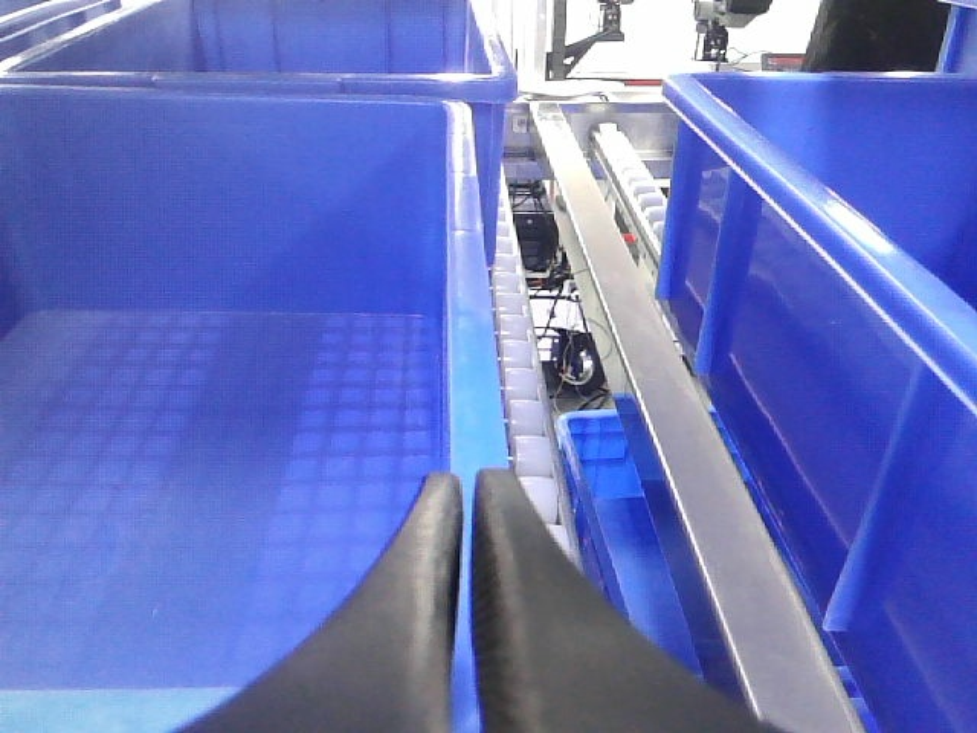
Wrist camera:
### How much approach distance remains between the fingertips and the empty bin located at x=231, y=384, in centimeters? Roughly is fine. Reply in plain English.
Something like 33 cm.

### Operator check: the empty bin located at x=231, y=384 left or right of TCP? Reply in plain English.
For the empty bin located at x=231, y=384, it's left.

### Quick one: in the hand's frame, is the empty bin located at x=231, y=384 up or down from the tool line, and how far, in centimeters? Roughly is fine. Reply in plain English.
Shift 13 cm down.

